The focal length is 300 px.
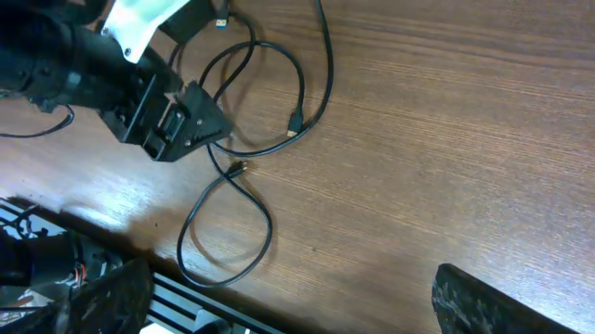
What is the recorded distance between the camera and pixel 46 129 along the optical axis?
503 millimetres

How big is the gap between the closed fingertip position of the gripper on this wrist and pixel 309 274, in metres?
0.257

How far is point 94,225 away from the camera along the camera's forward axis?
1.475 feet

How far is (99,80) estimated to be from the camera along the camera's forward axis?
0.684ft

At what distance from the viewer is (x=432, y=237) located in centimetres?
29.9

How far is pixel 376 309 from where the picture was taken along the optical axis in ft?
1.017

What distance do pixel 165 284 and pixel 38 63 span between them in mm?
291

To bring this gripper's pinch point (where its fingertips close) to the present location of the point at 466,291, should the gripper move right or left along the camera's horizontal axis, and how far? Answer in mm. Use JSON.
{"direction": "right", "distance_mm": 44}

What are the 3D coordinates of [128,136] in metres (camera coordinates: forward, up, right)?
(0.226, 0.022, -0.125)

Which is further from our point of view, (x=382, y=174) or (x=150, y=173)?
(x=150, y=173)

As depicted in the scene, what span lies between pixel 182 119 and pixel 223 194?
0.168 meters

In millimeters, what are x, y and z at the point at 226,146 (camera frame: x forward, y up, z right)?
(386, 26, -87)

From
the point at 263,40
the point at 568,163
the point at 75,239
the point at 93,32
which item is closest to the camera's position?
the point at 93,32

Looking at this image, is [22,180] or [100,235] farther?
[22,180]

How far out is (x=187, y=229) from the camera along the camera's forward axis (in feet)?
1.294

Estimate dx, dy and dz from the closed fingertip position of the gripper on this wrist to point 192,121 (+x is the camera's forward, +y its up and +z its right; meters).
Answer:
(0.143, 0.071, -0.080)

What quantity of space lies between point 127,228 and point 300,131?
0.287 meters

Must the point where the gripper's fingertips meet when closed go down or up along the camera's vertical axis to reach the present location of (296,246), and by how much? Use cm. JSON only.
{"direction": "down", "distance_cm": 5.6}

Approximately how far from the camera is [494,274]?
279mm

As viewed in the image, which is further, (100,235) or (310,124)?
(100,235)

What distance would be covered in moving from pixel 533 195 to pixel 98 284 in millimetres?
334

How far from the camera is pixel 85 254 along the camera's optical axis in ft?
1.344

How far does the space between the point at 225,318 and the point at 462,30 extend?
40.4 centimetres

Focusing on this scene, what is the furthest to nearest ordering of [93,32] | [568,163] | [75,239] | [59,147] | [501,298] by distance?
[59,147]
[75,239]
[568,163]
[93,32]
[501,298]

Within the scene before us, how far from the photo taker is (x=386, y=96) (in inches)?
12.83

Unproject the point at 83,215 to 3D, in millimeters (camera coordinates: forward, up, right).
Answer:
(458, -76, -324)

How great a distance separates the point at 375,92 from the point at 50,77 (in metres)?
0.281
